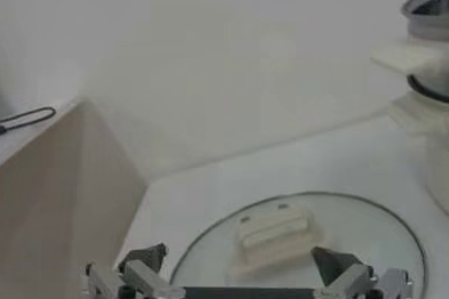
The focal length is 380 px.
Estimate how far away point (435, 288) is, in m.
0.339
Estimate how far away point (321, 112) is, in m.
0.688
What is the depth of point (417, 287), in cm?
34.4
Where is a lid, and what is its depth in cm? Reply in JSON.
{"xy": [250, 252], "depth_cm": 40.3}
